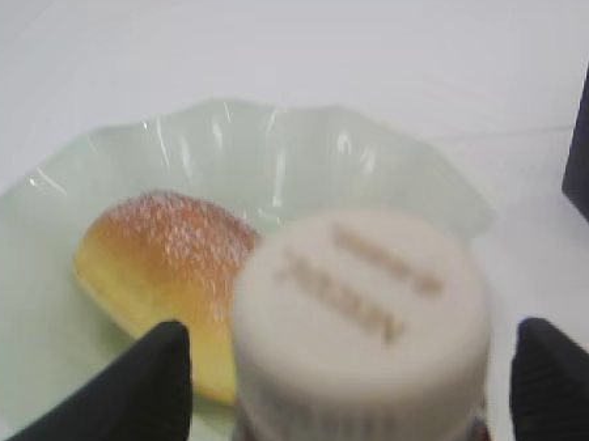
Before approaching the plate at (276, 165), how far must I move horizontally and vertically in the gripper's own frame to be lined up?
Left by 3.9 centimetres, down by 4.1 centimetres.
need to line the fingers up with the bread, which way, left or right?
Left.
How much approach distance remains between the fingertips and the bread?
Around 12.2 centimetres.
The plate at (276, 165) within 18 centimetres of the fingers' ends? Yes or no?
No.
